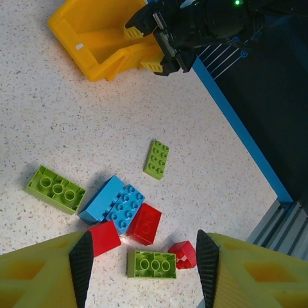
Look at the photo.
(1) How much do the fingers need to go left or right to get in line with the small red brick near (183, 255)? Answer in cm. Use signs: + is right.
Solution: 5
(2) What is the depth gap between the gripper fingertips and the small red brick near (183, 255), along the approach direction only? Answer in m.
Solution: 0.17
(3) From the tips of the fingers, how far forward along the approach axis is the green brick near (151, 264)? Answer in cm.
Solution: 15
